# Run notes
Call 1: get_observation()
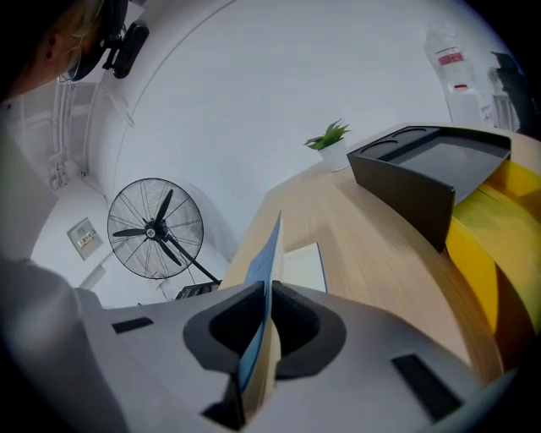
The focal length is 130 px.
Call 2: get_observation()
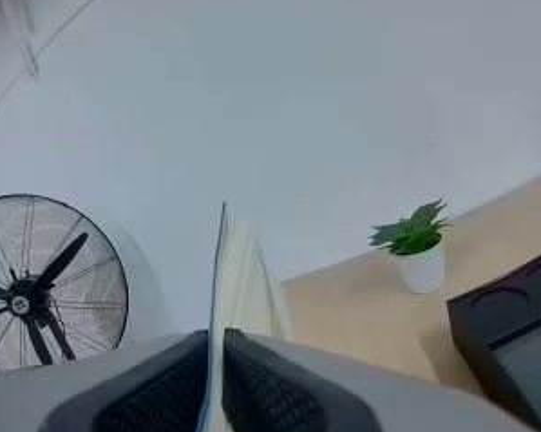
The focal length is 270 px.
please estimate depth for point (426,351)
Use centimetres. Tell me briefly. About 38.7 centimeters.
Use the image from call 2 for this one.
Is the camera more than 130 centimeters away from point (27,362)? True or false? false
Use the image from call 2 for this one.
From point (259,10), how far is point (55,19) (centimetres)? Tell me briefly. 99.3 centimeters
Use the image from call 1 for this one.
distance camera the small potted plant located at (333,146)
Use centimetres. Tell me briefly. Around 35.8 centimeters.
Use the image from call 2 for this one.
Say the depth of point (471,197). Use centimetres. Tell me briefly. Estimated at 76.6 centimeters.
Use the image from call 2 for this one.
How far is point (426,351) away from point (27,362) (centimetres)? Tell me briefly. Roughly 116.0 centimeters.
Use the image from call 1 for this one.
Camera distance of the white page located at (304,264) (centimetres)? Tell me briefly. Roughly 19.2 centimeters from the viewpoint.
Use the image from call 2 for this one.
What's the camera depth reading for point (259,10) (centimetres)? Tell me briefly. Around 73.6 centimeters.
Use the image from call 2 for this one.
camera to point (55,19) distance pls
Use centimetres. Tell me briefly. 83.1 centimeters from the camera.
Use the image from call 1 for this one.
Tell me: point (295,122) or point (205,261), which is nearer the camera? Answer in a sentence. Point (295,122) is closer.
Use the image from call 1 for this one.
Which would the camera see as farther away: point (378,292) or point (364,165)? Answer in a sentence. I'd go with point (364,165).
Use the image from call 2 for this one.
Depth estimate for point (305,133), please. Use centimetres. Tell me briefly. About 80.3 centimeters.
